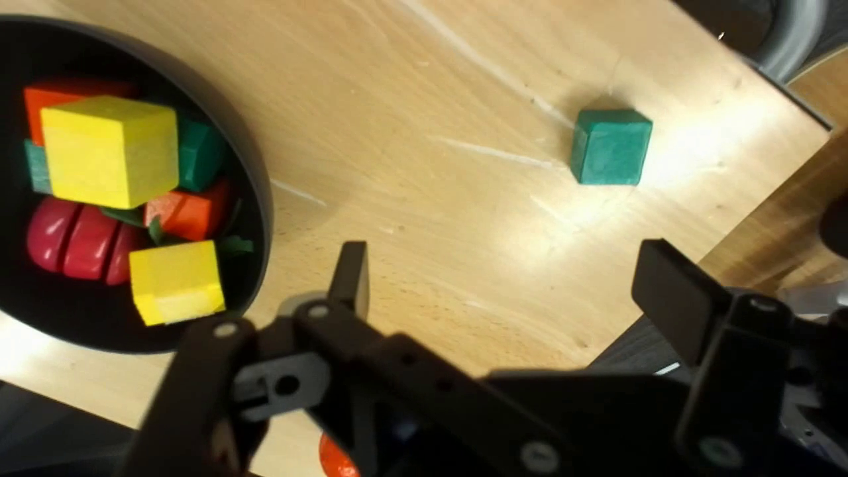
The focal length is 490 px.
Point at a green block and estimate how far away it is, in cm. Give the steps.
Pixel: (611, 131)
Edges: (611, 110), (611, 184)
Size in the image = 184 − 110 = 74 px
Physical size ≈ 3.9 cm
Depth = focal length × physical size / size in the image = 490 × 3.9 / 74 = 25.8 cm
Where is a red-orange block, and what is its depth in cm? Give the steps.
Pixel: (189, 212)
Edges: (183, 191), (195, 240)
Size in the image = √((195 − 183)² + (240 − 191)²) = 50 px
Physical size ≈ 2.7 cm
Depth = focal length × physical size / size in the image = 490 × 2.7 / 50 = 26.5 cm
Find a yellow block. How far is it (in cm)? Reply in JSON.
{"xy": [110, 134], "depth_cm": 20.3}
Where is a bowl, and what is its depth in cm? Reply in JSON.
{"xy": [81, 310], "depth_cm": 27.1}
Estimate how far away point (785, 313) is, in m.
0.113
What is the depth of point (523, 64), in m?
0.252
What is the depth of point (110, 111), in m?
0.210
